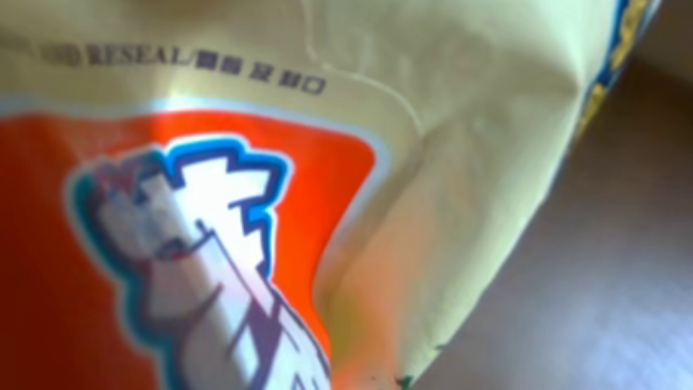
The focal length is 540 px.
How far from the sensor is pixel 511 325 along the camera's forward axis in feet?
1.357

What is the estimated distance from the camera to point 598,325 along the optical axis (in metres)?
0.422

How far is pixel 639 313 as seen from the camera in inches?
16.86

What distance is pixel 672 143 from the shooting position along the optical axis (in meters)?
0.459

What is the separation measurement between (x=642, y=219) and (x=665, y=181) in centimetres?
3.8

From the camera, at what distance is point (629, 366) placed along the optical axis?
419 millimetres

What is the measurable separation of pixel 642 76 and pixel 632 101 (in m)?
0.025

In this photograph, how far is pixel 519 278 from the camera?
0.421 m

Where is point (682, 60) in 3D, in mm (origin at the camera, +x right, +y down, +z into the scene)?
(270, -111, 464)

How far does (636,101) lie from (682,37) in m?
0.058

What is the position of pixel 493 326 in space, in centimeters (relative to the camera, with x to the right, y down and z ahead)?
(10.4, 9.4, 41.1)

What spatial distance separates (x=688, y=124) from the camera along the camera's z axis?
1.524ft

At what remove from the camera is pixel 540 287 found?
42.2 cm

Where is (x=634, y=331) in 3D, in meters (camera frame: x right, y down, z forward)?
(0.206, 0.098, 0.425)

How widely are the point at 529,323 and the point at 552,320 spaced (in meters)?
0.017

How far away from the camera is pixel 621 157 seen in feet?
1.481
